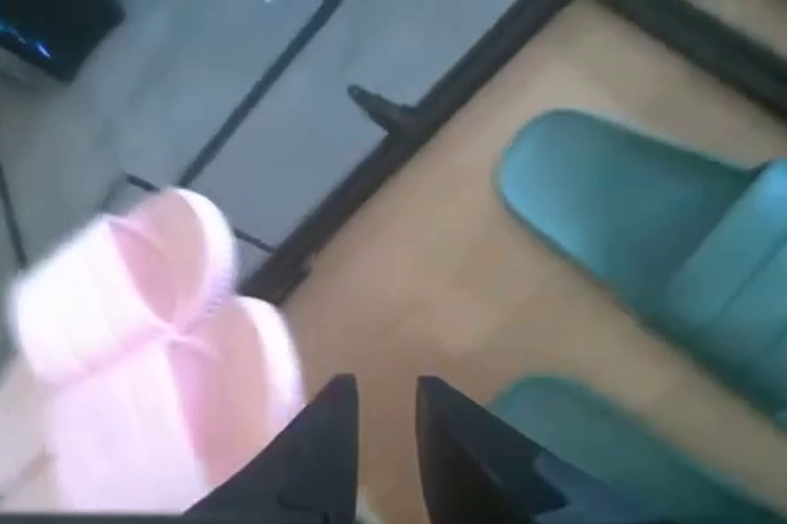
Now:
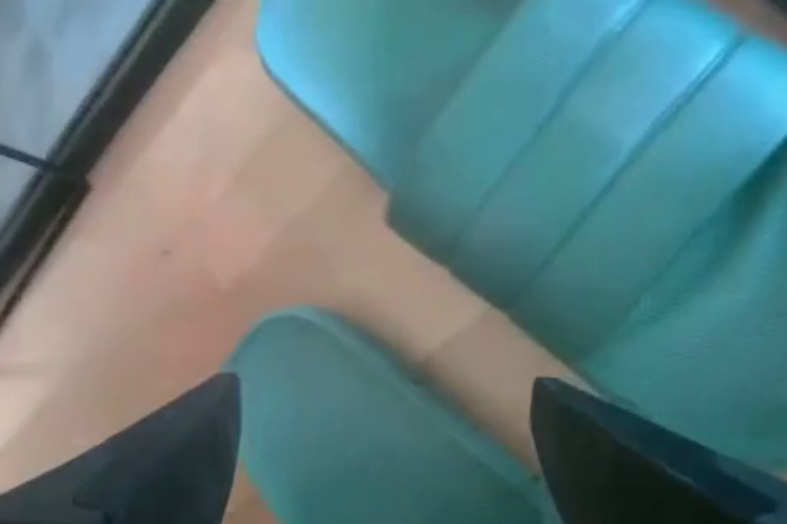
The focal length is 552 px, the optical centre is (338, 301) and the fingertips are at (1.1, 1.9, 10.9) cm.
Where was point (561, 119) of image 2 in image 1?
[772, 265]
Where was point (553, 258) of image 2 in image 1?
[775, 347]
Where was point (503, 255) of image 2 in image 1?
[739, 343]
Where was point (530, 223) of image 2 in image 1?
[757, 325]
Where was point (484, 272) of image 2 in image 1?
[730, 351]
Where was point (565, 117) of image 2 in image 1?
[775, 264]
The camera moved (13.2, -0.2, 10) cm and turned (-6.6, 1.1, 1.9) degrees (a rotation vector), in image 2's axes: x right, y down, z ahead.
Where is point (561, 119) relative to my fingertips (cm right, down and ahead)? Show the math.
Same point in image 1: (772, 265)
Lens distortion: small
Corrected for the turn = (772, 265) rotated by (6.6, -1.1, -1.9) degrees = (759, 187)
Shift in x = 759 - 561 = 198 px
Pixels from centre = 759 - 338 = 421 px
Depth = (focal length * move right - pixels from centre * move ahead) / shift = (552 * 13.2 - 421 * 10) / 198 = (7286.4 - 4210) / 198 = 3076.4 / 198 = 15.5 cm
Right of the camera = (x - centre x) * depth / focal length = (561 - 338) * 15.5 / 552 = 6.3 cm
Down from the camera = (y - centre y) * depth / focal length = (119 - 301) * 15.5 / 552 = -5.1 cm
From the fingertips = (right, down, depth) - fingertips = (6.3, -5.1, 15.5) - (1.1, 1.9, 10.9) = (5.2, -7.0, 4.6) cm
Between the fingers? no
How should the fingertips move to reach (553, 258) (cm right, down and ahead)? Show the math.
Same point in image 1: (775, 347)
Lens distortion: small
Corrected for the turn = (775, 347) rotated by (6.6, -1.1, -1.9) degrees = (758, 269)
Shift in x = 758 - 553 = 205 px
Pixels from centre = 758 - 338 = 420 px
Depth = (focal length * move right - pixels from centre * move ahead) / shift = (552 * 13.2 - 420 * 10) / 205 = (7286.4 - 4200) / 205 = 3086.4 / 205 = 15.1 cm
Right of the camera = (x - centre x) * depth / focal length = (553 - 338) * 15.1 / 552 = 5.9 cm
Down from the camera = (y - centre y) * depth / focal length = (258 - 301) * 15.1 / 552 = -1.2 cm
From the fingertips = (right, down, depth) - fingertips = (5.9, -1.2, 15.1) - (1.1, 1.9, 10.9) = (4.8, -3.1, 4.2) cm
Between the fingers? no
